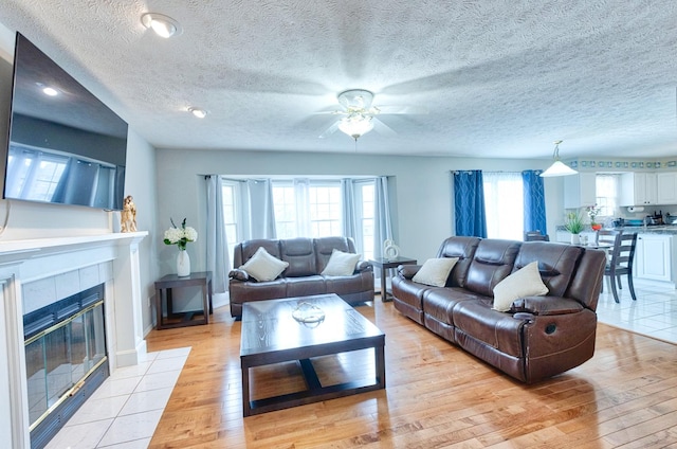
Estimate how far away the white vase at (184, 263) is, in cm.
416.4
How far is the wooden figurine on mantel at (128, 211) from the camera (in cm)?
316.4
